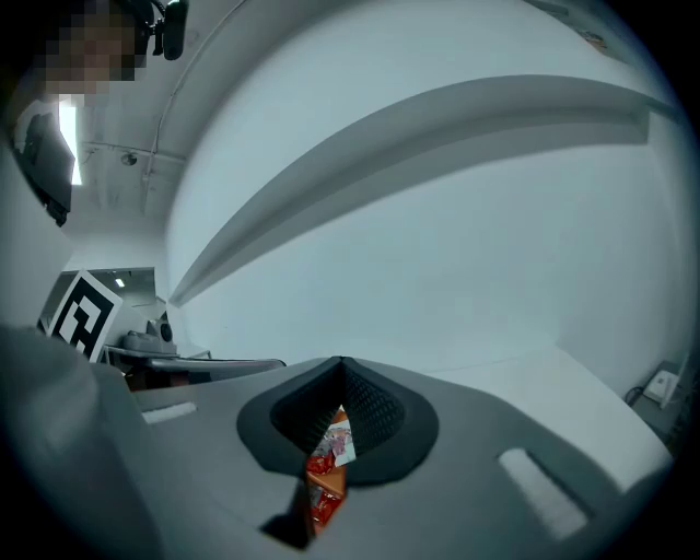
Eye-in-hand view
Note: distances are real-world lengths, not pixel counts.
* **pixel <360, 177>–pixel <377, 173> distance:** 0.063 metres.
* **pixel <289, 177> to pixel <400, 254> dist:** 0.458 metres.
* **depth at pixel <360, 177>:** 0.522 metres.
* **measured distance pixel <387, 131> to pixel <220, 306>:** 1.414 metres.
